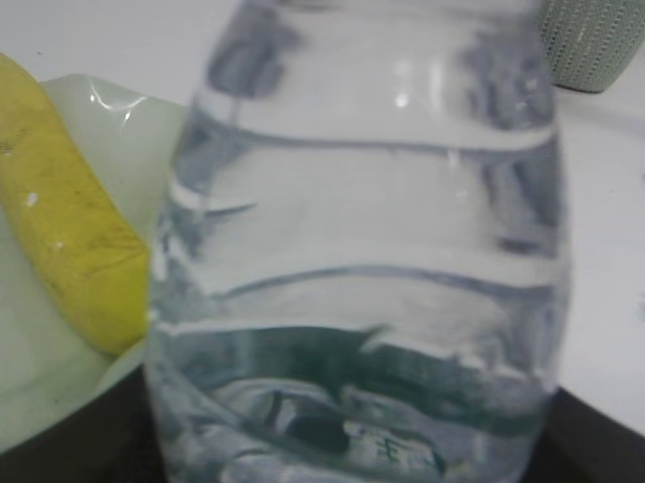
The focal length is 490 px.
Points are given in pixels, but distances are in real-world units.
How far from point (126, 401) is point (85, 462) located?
0.057 ft

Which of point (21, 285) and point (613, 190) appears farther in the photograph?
point (613, 190)

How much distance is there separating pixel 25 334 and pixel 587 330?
0.244 m

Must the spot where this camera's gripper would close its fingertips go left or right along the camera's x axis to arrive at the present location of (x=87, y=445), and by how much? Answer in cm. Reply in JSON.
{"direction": "left", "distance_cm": 3.5}

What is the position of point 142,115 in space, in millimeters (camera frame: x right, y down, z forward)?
(-95, -58, 263)

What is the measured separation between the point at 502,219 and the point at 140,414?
0.261m

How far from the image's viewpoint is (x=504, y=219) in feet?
0.983

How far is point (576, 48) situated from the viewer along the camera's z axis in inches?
18.57

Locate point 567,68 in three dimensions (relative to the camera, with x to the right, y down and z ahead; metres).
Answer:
(0.238, -0.153, 0.487)

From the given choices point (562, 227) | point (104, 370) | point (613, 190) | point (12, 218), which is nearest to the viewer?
point (104, 370)

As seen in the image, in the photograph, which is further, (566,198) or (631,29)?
(631,29)

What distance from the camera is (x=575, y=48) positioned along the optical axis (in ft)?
1.549

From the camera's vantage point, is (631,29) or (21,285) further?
(631,29)

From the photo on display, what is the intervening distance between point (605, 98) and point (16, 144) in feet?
1.651

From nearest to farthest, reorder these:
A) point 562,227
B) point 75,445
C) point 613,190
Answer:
point 75,445, point 562,227, point 613,190

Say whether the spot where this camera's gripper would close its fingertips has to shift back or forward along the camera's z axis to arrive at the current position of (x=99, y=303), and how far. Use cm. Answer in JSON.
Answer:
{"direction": "forward", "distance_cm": 4.9}

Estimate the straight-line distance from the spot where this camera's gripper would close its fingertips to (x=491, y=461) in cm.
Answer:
4.1

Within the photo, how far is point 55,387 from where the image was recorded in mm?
180

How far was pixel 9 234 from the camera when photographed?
23.6cm

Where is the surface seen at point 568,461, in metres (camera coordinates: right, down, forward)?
(0.032, 0.031, 0.066)

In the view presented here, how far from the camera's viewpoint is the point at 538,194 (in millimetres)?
329

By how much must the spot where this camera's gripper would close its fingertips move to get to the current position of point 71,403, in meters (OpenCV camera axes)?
(-0.091, 0.031, 0.055)

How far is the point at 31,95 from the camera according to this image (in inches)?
9.14

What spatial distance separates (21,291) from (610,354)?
0.851ft

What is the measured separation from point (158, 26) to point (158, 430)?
1.634 ft

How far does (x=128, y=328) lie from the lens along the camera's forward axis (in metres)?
0.168

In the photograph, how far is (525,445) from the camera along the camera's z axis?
8.2 centimetres
